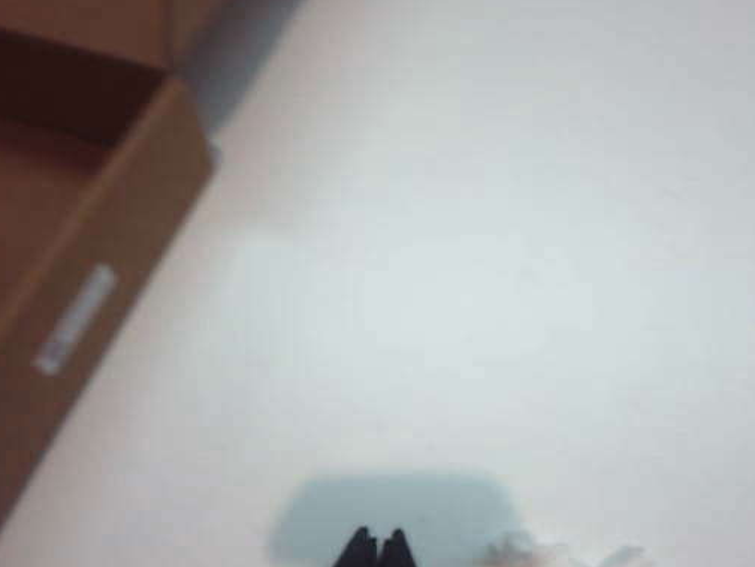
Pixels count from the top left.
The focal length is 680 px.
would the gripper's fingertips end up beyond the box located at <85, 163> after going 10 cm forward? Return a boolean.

False

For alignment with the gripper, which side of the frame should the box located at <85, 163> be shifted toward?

right

